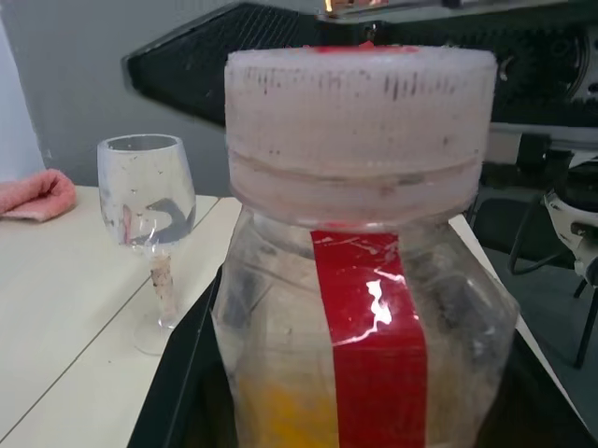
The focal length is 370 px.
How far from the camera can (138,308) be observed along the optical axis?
35.0 cm

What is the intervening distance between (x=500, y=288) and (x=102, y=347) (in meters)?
0.325

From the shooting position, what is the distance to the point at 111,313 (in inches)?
13.53

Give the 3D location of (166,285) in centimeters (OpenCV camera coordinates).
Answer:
(-11.2, 5.0, 31.2)

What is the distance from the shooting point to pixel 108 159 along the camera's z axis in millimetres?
237

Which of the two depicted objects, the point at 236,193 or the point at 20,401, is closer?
the point at 236,193

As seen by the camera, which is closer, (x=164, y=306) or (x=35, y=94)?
(x=164, y=306)

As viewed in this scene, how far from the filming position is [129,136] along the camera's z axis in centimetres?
26.6

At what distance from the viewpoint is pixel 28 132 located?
682mm

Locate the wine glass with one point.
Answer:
(148,200)

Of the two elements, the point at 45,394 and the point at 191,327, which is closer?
the point at 191,327

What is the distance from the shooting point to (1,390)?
0.265 metres

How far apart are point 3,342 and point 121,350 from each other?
0.103 metres

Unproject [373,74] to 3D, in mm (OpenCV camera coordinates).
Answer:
(12, -24, 56)

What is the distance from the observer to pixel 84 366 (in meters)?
0.288

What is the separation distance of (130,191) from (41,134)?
607mm

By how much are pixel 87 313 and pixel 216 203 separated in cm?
26.6

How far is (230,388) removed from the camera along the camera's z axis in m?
0.063
